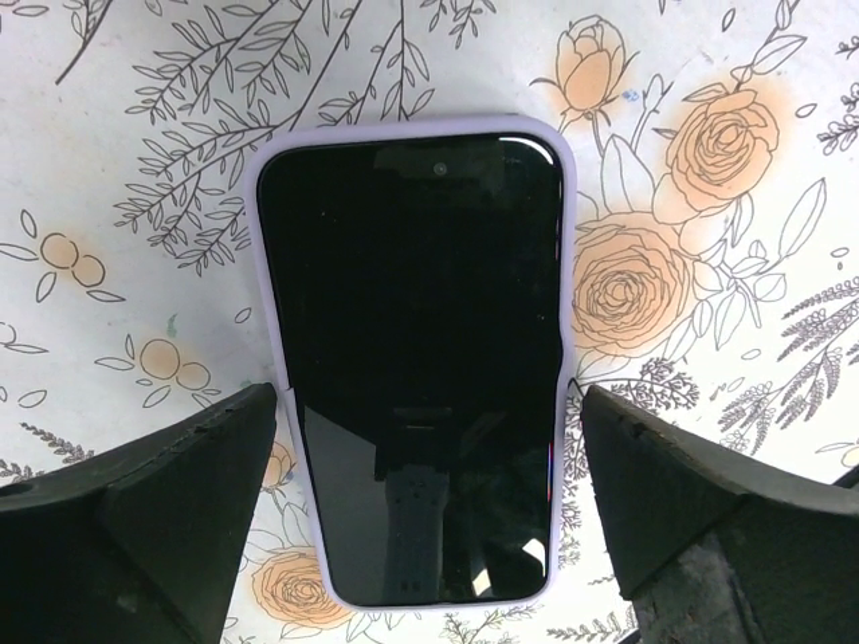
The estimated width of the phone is seven centimetres.
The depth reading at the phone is fourteen centimetres.
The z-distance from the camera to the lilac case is thirteen centimetres.
